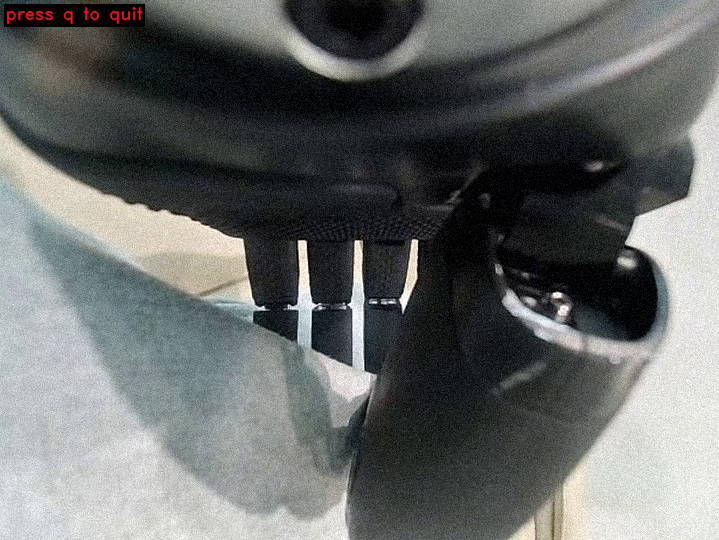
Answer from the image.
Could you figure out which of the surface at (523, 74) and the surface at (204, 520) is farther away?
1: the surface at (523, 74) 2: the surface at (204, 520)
2

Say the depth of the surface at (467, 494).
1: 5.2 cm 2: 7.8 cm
2

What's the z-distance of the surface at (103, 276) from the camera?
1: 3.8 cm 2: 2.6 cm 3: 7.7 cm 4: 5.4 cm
3

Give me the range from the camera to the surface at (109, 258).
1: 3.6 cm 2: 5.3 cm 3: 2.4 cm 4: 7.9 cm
4

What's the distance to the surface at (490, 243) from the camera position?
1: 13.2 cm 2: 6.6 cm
2

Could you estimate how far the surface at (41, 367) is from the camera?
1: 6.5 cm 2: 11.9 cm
1

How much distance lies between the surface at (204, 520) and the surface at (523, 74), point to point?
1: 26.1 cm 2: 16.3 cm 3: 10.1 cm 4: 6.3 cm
3

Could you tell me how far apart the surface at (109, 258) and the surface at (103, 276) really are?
0.5 cm

